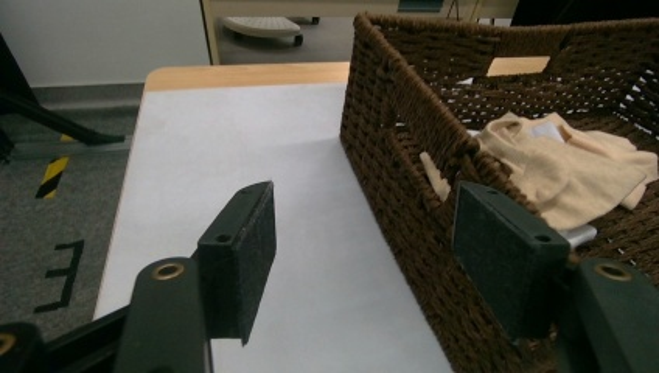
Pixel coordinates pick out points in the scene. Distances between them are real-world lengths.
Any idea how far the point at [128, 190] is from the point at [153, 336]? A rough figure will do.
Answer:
27 cm.
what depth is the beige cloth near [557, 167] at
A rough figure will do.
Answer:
26 cm.
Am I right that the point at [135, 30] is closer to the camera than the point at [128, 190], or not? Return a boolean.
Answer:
False
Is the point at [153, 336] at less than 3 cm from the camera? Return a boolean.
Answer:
False
